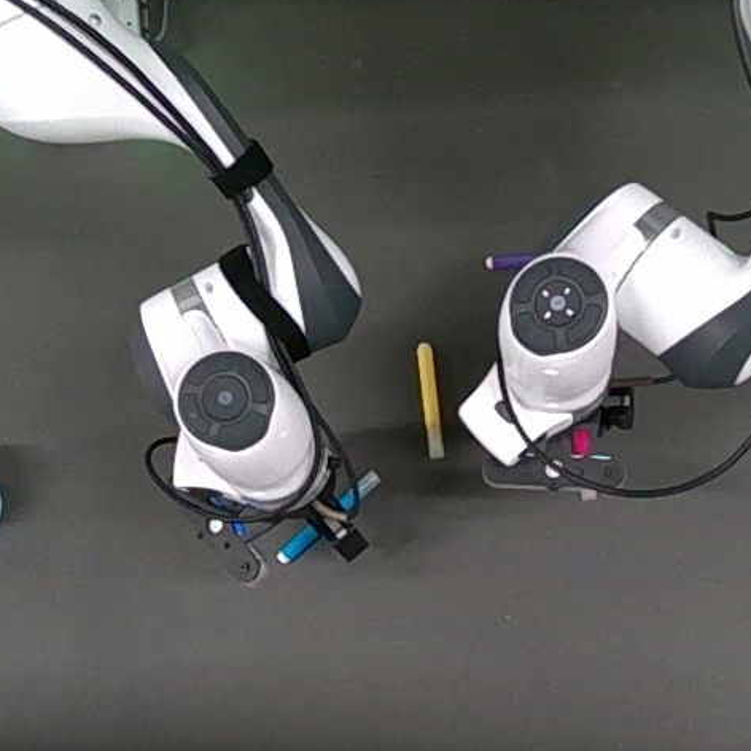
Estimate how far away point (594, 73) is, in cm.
125.9
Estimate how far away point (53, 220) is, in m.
1.228
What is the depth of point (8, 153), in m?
1.262
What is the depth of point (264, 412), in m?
0.720
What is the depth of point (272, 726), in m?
1.015
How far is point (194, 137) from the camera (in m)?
0.726
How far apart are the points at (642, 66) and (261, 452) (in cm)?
78.3
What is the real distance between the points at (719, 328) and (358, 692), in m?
0.529
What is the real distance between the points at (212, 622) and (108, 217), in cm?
50.5
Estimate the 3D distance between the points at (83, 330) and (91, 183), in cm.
19.5
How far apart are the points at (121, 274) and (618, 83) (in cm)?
62.8
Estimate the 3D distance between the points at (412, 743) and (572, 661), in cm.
17.5
